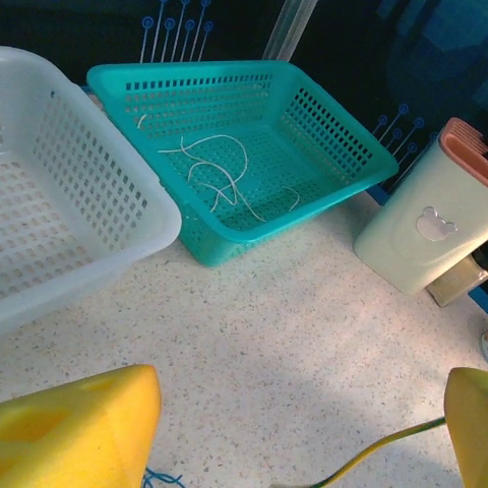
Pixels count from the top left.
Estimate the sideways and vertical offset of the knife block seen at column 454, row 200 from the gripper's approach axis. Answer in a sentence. In the gripper's own frame, pointing the fingers straight at the knife block seen at column 454, row 200 calls for a shift of 17.7 cm to the right and 9.2 cm down.
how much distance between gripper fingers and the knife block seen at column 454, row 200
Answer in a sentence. The gap from the gripper tips to the knife block seen at column 454, row 200 is around 41.9 cm.
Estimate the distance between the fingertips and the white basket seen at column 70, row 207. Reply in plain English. Straight-line range from the fingertips to the white basket seen at column 70, row 207: 39.3 cm.
